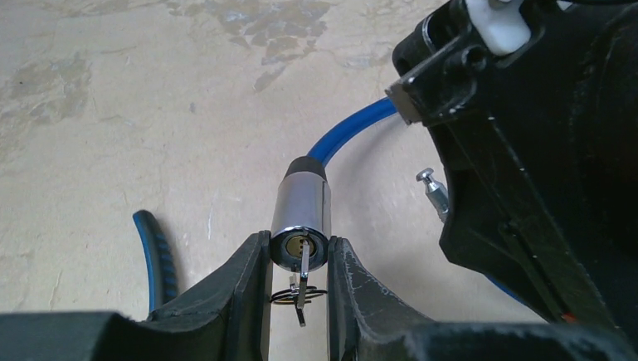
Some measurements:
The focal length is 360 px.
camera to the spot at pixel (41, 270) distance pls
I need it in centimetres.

Depth: 23.7 centimetres.

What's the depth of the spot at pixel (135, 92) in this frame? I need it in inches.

It's 12.0 inches away.

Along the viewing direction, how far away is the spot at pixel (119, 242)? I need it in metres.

Roughly 0.241 metres.

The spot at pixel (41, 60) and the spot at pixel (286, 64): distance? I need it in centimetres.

Around 23.7 centimetres.

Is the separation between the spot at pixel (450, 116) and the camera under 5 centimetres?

No.

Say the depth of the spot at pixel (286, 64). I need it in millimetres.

301 millimetres or so.

